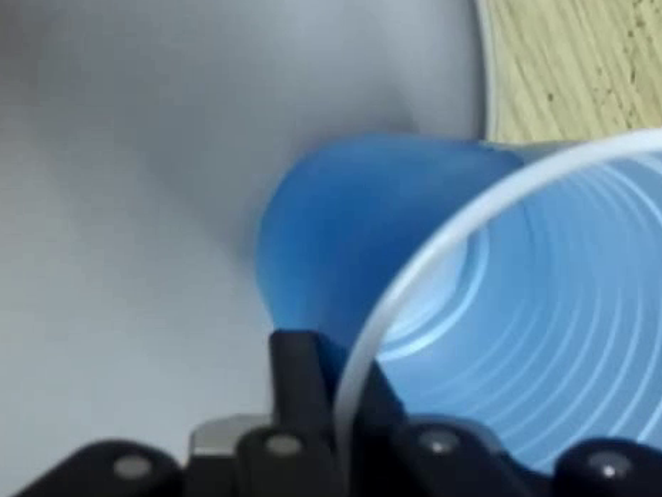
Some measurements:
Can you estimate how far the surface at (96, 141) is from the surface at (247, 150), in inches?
1.6 in
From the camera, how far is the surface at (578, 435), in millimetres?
231 mm
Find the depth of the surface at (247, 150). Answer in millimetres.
282 mm
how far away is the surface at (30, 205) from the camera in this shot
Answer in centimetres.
27.5 cm
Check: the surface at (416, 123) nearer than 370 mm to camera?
yes
